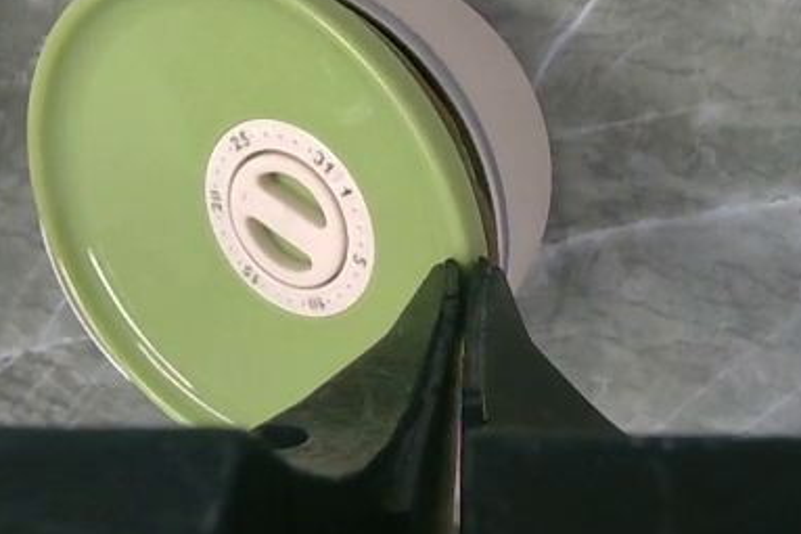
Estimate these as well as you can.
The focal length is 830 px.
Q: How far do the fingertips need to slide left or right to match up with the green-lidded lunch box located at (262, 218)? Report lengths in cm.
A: Left 4.3 cm
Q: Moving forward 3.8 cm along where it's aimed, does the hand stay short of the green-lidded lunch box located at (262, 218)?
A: No
